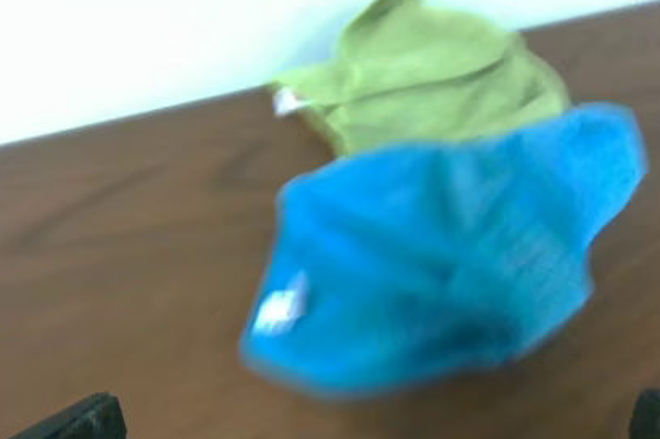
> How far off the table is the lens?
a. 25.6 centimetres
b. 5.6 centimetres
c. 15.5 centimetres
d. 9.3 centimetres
a
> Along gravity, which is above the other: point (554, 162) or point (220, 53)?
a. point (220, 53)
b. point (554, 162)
b
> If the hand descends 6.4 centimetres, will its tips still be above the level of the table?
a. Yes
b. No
a
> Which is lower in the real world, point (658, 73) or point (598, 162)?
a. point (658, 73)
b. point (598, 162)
a
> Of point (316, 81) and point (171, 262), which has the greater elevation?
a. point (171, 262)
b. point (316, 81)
b
